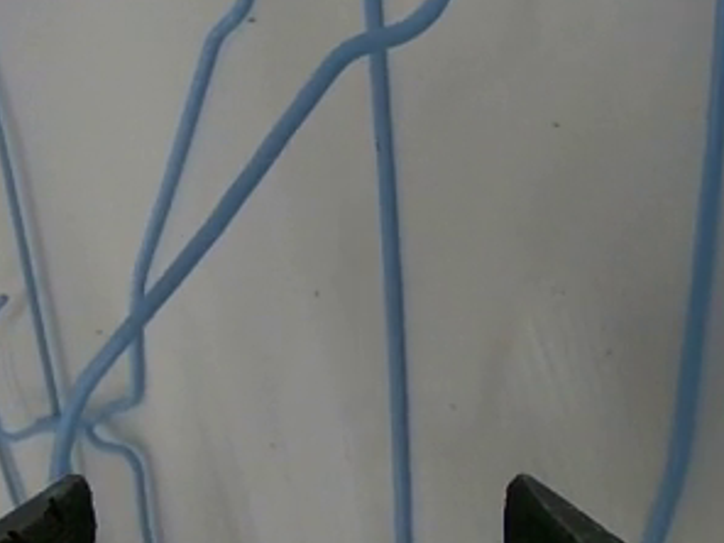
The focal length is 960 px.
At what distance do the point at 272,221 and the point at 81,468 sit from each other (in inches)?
5.73

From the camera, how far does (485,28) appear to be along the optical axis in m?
0.22

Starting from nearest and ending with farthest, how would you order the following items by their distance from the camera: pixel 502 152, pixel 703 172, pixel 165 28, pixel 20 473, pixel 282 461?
pixel 703 172, pixel 502 152, pixel 282 461, pixel 165 28, pixel 20 473

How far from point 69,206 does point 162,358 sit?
7.2 cm

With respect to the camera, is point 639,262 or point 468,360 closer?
point 639,262

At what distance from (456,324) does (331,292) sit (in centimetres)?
4.2

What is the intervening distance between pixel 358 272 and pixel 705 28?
0.10m

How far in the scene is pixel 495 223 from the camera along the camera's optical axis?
0.732 feet

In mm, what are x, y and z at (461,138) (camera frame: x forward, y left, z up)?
(228, -23, 31)

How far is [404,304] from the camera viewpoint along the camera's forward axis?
0.24 metres

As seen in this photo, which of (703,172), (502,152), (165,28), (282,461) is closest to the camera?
(703,172)

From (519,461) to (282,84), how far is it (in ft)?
0.39

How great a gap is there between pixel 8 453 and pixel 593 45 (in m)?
0.30

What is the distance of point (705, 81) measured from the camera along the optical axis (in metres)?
0.19

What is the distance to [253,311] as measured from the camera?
28.1 centimetres

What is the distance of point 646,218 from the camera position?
199 mm

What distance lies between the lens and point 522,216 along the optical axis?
0.715ft

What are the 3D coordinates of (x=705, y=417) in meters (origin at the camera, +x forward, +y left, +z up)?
(0.192, -0.069, -0.029)

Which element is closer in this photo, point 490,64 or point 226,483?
point 490,64

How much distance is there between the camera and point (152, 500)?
325 millimetres

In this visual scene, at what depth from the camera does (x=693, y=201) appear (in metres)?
0.19

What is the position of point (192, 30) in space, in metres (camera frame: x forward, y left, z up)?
(0.291, 0.051, 0.071)
